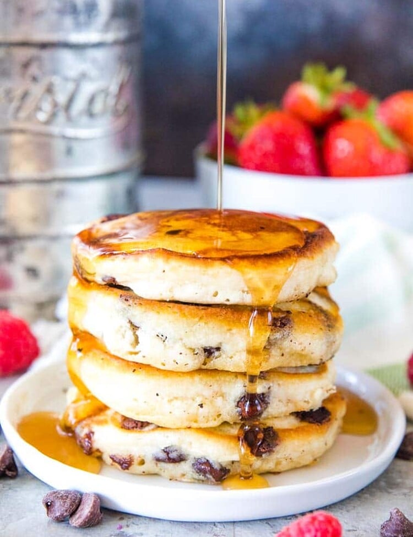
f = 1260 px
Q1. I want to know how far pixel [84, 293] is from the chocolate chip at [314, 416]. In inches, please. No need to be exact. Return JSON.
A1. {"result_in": 3}

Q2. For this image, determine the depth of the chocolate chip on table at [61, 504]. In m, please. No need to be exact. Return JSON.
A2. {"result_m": 0.36}

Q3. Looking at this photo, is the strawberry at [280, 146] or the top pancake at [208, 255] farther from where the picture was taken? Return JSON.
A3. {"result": "strawberry"}

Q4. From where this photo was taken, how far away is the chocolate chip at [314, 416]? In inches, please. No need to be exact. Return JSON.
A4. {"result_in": 16}

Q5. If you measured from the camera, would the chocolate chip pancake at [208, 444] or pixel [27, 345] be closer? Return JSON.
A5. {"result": "chocolate chip pancake at [208, 444]"}

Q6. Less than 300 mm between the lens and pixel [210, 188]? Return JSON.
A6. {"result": false}

